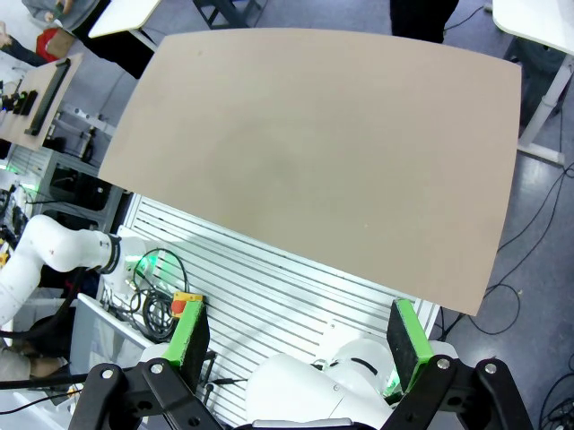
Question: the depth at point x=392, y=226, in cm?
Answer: 63.2 centimeters

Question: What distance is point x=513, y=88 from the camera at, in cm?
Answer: 58.1 centimeters

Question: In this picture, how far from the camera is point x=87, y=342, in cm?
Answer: 100.2 centimeters

